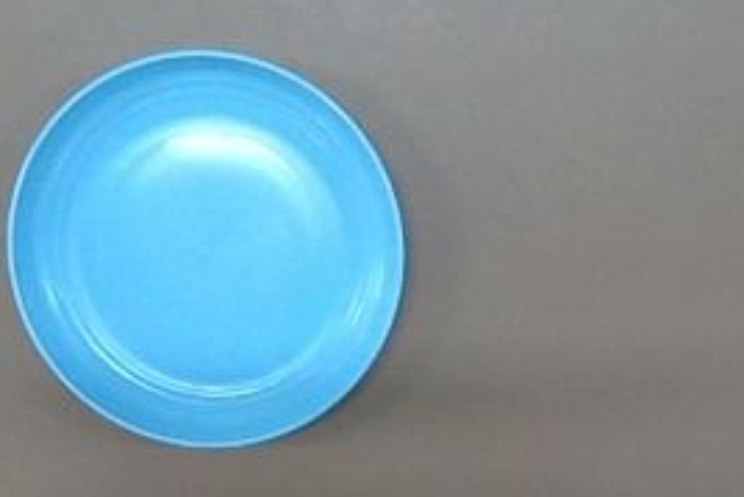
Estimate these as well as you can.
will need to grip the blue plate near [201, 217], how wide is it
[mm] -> 197
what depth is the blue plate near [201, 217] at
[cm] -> 54.6
